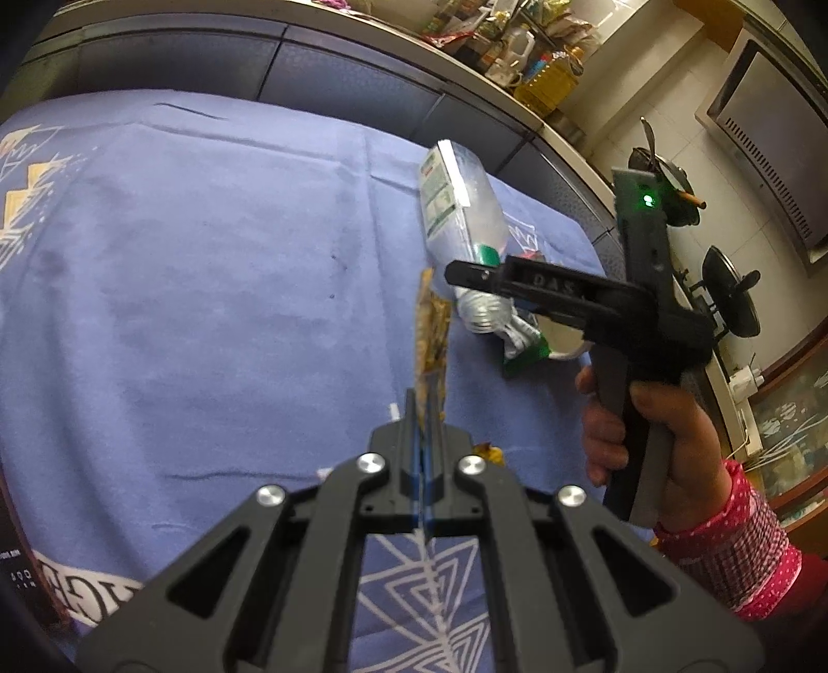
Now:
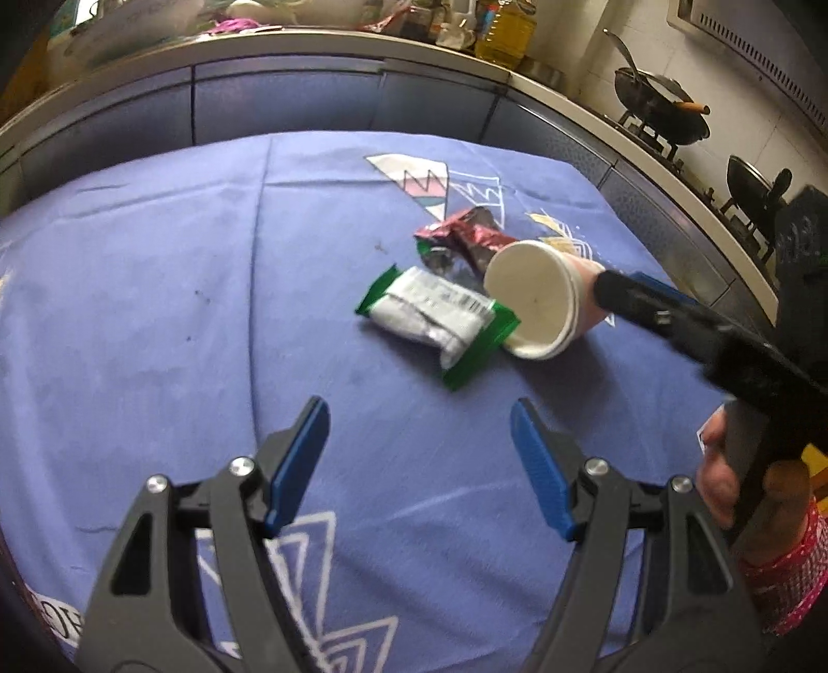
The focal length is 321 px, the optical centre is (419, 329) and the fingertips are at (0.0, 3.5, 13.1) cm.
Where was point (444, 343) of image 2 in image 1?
[513, 339]
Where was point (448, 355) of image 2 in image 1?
[514, 349]
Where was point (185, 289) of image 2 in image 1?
[320, 250]
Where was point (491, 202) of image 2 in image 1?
[531, 247]
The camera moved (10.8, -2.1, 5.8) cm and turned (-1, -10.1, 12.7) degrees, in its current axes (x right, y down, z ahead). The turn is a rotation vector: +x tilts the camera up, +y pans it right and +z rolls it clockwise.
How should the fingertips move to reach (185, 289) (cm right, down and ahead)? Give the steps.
Same point in image 1: (320, 250)
Lens distortion: too large to triangulate
Depth by eye ≈ 16.5 cm
Right of the camera ≈ -15.1 cm
Down from the camera ≈ -2.5 cm
Offset = (right, down, depth) − fingertips = (-15.1, -2.5, 16.5) − (0.0, 3.5, 13.1) = (-15.1, -6.0, 3.4) cm
If I closed now, would that point be between the fingertips? no
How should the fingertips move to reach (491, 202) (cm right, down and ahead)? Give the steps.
Same point in image 1: (531, 247)
Lens distortion: small
Corrected for the turn = (531, 247) rotated by (1, 10.1, -12.7) degrees = (576, 203)
Parallax in x = 576 − 491 = 85 px
Pixels from centre = 576 − 419 = 157 px
Depth = (focal length × move right − pixels from centre × move ahead) / parallax = (321 × 10.8 − 157 × 5.8) / 85 = (3466.8 − 910.6) / 85 = 2556.2 / 85 = 30.1 cm
Right of the camera ≈ 7.3 cm
Down from the camera ≈ -12.8 cm
Offset = (right, down, depth) − fingertips = (7.3, -12.8, 30.1) − (0.0, 3.5, 13.1) = (7.3, -16.3, 17.0) cm
If I closed now, would that point be between the fingertips? no
